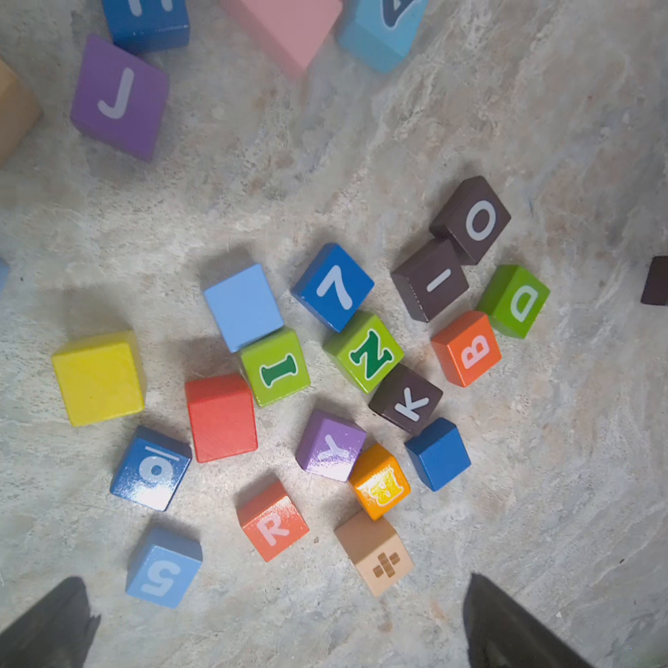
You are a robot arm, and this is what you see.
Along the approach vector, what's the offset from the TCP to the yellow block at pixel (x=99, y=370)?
2.9 in
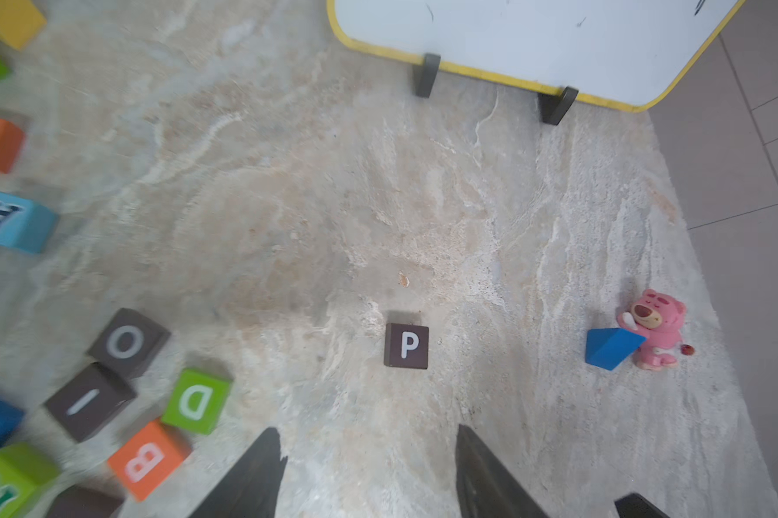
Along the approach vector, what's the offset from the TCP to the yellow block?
7.0 in
